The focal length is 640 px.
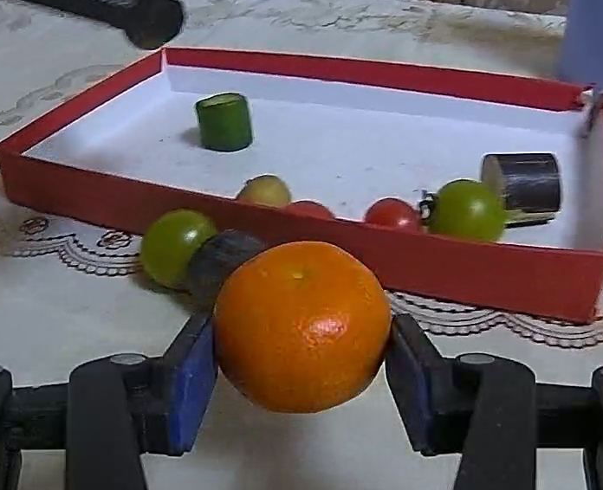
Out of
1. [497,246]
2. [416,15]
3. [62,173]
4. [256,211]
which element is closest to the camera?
[497,246]

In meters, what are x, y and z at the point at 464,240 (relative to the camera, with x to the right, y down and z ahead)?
(0.064, -0.001, 0.248)

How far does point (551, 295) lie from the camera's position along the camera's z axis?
0.248 m

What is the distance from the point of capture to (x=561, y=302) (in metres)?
0.248

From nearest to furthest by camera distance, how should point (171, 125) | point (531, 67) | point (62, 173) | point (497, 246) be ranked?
point (497, 246), point (62, 173), point (171, 125), point (531, 67)

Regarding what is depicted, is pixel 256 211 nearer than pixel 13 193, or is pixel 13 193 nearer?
pixel 256 211

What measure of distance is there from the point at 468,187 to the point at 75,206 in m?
0.197

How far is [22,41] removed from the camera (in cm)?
63.9

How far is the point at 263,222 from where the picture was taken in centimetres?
27.8

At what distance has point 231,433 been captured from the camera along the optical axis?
8.43 inches

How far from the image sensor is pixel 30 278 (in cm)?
28.9

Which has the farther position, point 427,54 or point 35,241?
point 427,54

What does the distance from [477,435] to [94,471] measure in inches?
1.79

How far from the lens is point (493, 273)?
0.251m

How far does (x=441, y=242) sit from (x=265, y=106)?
0.233 meters

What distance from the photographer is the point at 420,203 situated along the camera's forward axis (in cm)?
32.8

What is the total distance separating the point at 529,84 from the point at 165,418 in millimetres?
363

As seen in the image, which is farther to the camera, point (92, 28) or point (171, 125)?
point (92, 28)

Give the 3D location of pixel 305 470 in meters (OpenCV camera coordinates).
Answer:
(0.001, 0.073, 0.201)

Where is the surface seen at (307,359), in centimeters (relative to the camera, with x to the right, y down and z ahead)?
(0.1, 2.2, 12.2)

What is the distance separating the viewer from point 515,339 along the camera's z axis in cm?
24.8

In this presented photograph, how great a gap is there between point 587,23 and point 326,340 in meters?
0.431

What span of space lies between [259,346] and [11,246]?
0.237m
